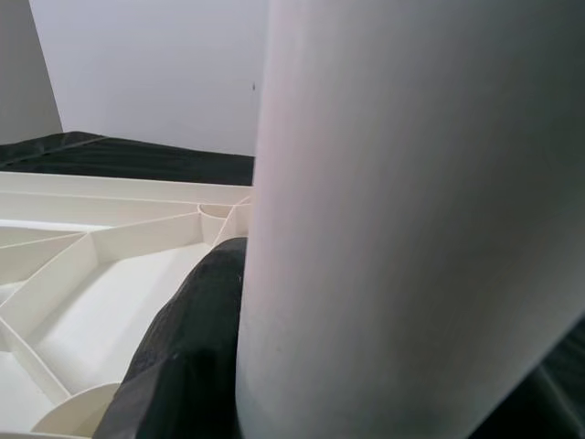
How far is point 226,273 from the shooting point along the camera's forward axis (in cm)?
7.0

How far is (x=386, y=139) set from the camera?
1.79 inches

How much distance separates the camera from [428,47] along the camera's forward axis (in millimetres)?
41

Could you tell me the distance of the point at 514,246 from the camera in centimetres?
4.8

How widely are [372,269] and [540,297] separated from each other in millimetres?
23

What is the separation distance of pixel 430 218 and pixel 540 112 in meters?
0.017

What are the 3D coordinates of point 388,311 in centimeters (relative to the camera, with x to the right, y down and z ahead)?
(1.4, 1.4, 5.3)

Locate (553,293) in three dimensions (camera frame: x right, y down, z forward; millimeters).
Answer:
(36, 11, 50)

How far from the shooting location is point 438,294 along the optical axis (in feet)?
0.169

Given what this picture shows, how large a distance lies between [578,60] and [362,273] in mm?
34

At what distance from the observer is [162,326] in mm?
61

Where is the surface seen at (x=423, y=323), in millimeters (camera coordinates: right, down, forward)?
(19, 16, 54)

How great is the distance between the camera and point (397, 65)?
0.140 ft

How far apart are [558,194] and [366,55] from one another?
0.093 ft

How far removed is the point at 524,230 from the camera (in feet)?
0.153

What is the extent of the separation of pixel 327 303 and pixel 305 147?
0.023 m

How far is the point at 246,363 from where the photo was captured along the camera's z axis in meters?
0.058

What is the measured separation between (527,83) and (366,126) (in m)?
0.018
